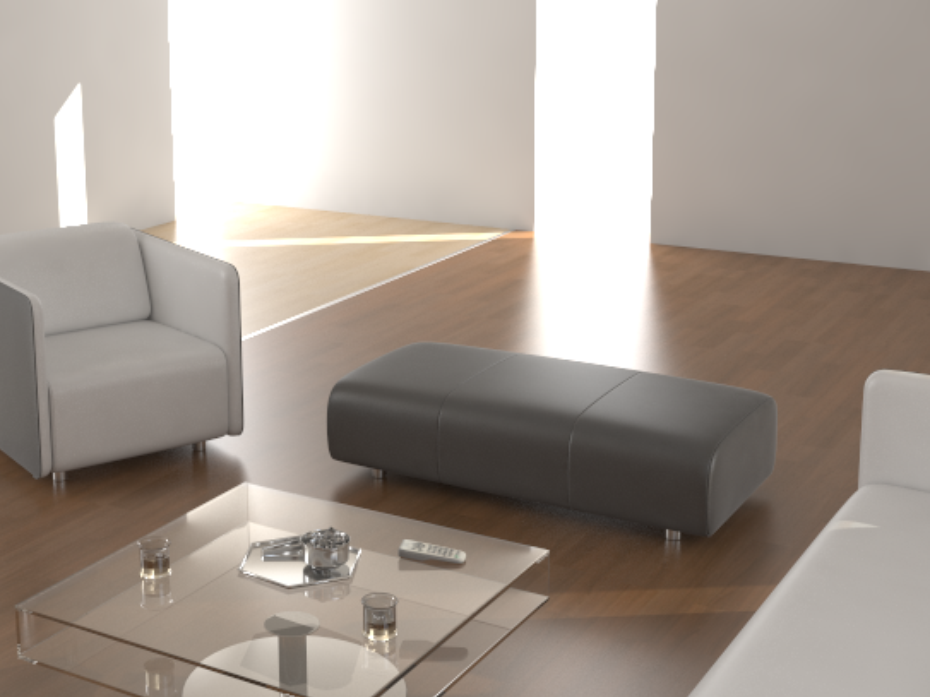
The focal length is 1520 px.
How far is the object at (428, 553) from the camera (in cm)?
363.0
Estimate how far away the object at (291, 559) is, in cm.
362.0
